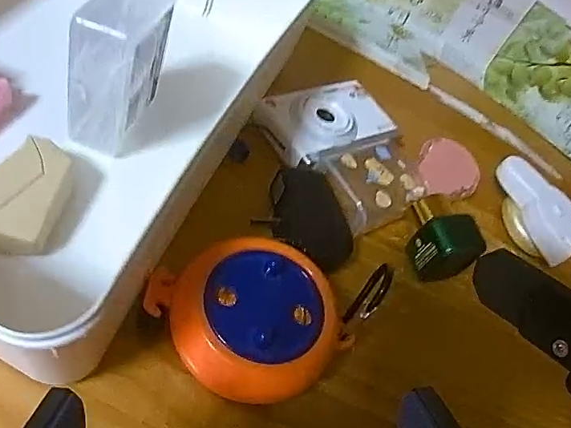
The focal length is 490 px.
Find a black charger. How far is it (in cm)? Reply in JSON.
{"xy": [312, 214], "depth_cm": 25.8}
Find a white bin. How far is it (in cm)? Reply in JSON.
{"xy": [139, 244], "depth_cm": 15.1}
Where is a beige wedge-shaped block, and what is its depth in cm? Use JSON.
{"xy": [19, 206], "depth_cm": 21.7}
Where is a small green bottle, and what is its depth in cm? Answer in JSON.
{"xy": [444, 246], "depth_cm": 25.7}
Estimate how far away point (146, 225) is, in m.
0.153
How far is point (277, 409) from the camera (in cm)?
22.7
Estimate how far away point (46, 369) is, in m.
0.175
